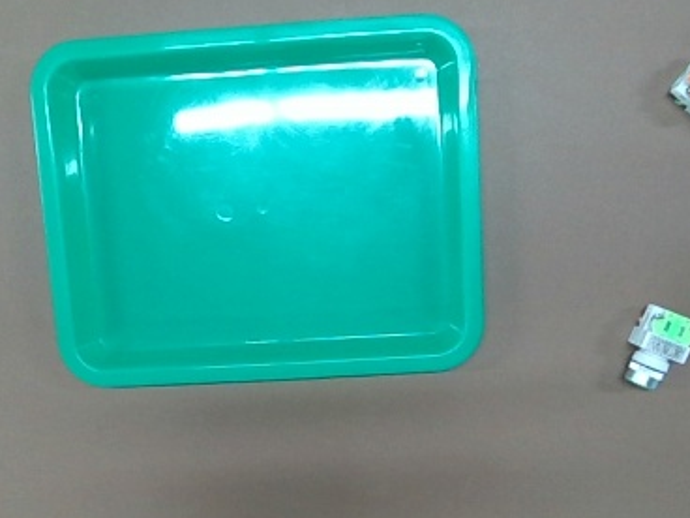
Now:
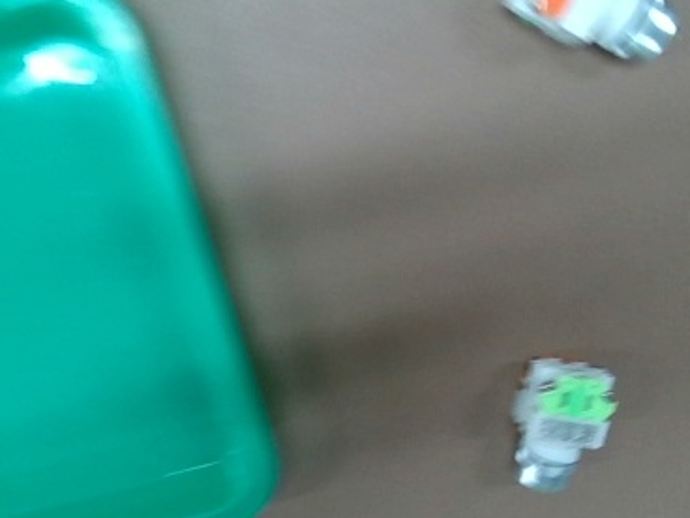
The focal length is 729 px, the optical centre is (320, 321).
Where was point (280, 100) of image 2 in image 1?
[531, 117]
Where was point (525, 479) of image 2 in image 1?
[631, 378]
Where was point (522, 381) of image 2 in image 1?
[639, 320]
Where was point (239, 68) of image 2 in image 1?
[513, 94]
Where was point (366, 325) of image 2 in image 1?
[549, 263]
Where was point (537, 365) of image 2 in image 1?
[651, 306]
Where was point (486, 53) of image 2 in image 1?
[653, 116]
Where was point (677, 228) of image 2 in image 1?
out of view
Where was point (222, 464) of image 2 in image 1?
[439, 333]
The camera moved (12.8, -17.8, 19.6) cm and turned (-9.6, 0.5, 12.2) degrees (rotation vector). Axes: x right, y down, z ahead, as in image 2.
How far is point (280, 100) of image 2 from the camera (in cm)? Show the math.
Same point in image 1: (531, 117)
Lens distortion: small
Corrected for the turn = (531, 117) rotated by (9.6, -0.5, -12.2) degrees = (474, -64)
Disparity in x = 474 - 280 = 194 px
Pixels from centre = 474 - 320 = 154 px
Depth = (focal length · move right - pixels from centre · move ahead) / disparity = (729 · 12.8 - 154 · 19.6) / 194 = (9331.2 - 3018.4) / 194 = 6312.8 / 194 = 32.5 cm
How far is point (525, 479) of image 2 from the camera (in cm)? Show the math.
Same point in image 1: (631, 378)
Lens distortion: small
Corrected for the turn = (631, 378) rotated by (9.6, -0.5, -12.2) degrees = (618, 190)
Disparity in y = 190 - 479 = -289 px
Pixels from centre = 190 - 321 = -131 px
Depth = (focal length · move down - pixels from centre · move ahead) / disparity = (729 · (-17.8) - (-131) · 19.6) / (-289) = (-12976.2 - (-2567.6)) / (-289) = -10408.6 / (-289) = 36.0 cm
